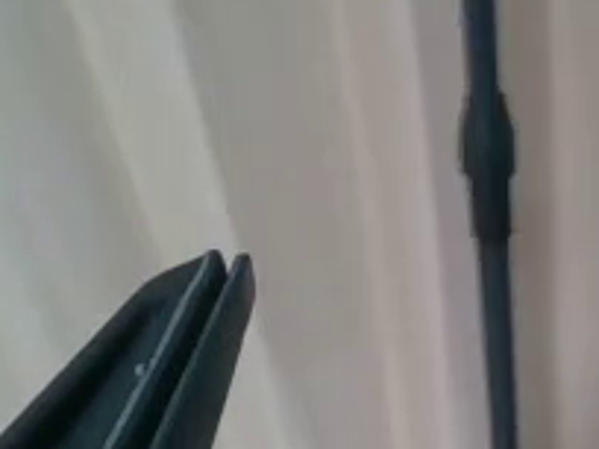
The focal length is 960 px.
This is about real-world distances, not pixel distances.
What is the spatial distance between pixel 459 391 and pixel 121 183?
0.37m

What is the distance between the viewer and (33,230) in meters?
0.97

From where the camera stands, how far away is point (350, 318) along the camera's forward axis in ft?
3.14

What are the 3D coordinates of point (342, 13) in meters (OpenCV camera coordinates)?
(0.037, -0.161, 0.771)

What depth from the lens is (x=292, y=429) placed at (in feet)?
3.42

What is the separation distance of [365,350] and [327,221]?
0.17 m

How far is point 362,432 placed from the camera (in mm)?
1055

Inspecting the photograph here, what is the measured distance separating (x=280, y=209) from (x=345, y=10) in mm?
192

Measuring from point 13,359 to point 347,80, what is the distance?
0.51 meters

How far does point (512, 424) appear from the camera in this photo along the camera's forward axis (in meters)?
0.70

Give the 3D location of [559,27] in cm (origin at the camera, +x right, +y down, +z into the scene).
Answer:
(20.4, -15.6, 75.3)

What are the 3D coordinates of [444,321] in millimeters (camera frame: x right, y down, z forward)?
(135, 89, 891)

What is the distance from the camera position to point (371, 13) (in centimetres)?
74.7

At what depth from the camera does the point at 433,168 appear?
2.649 ft

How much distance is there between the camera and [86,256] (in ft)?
3.25

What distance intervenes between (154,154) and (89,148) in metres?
0.07

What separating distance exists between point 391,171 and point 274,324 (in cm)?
20.7

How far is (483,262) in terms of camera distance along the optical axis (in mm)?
616
